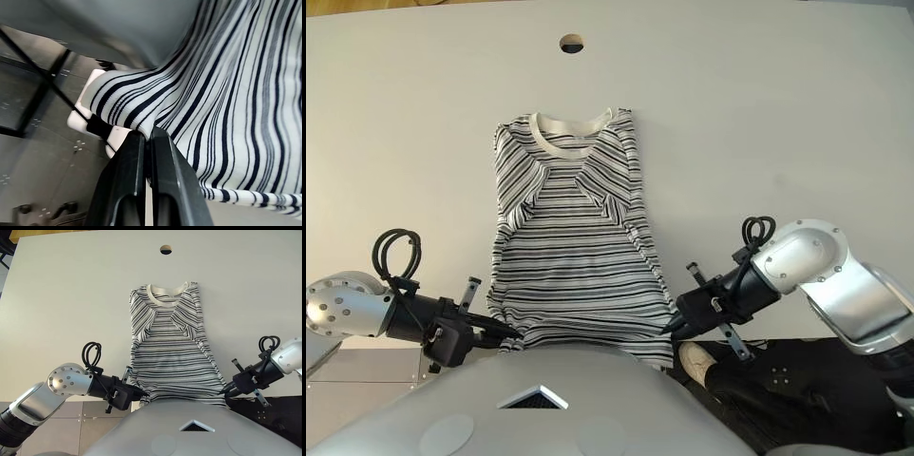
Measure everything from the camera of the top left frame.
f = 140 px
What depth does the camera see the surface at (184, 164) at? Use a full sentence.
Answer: From the viewpoint of this photo, the surface at (184, 164) is 6.5 centimeters away.
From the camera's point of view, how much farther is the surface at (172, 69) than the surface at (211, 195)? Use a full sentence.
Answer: Along the depth axis, the surface at (172, 69) lies beyond the surface at (211, 195) by 4.3 centimeters.
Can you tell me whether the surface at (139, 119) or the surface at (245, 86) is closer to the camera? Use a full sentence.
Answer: The surface at (139, 119) and the surface at (245, 86) differ in depth, and the closer of them is the surface at (139, 119).
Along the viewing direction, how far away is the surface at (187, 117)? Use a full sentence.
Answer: The surface at (187, 117) lies at roughly 11.4 centimeters from the camera.
